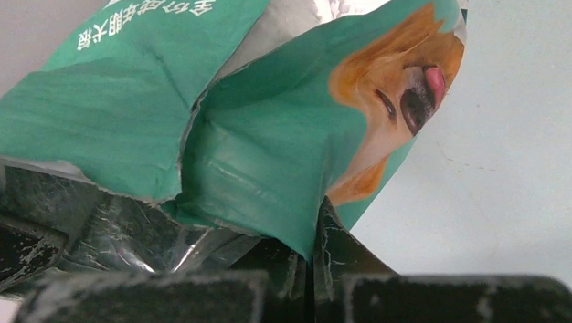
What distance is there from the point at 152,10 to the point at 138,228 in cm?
8.2

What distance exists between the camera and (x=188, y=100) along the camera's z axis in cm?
10.4

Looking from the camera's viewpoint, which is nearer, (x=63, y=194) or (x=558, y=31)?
(x=63, y=194)

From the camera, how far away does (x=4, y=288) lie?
0.473 ft

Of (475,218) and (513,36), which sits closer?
(513,36)

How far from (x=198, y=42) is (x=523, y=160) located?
1.229 feet

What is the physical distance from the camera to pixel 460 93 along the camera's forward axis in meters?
0.39

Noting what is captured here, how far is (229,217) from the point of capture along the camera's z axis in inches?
3.87

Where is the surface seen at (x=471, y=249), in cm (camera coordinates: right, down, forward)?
(23.1, 10.9, 47.0)

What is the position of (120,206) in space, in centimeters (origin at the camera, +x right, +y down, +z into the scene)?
(-6.5, 1.8, 16.0)

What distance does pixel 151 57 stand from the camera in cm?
11.7

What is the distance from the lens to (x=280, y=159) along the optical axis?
0.346 feet

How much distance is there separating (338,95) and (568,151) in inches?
13.07

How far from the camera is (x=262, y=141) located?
108 millimetres

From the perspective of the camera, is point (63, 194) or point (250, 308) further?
point (63, 194)

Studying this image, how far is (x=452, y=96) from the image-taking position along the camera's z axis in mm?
396
